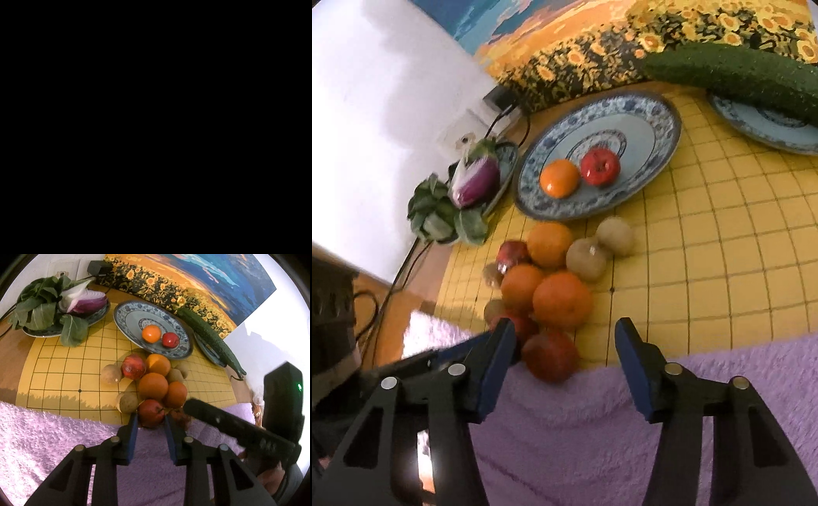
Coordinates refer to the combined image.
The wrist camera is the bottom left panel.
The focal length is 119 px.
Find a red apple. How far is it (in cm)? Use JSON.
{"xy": [151, 412], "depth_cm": 11.6}
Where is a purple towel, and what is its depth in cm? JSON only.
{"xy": [58, 438], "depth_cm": 8.1}
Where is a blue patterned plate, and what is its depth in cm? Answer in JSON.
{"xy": [126, 318], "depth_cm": 19.9}
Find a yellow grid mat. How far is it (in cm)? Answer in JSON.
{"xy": [68, 370], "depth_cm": 12.1}
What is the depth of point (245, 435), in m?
0.062
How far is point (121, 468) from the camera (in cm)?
9.8
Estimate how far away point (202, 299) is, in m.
0.266
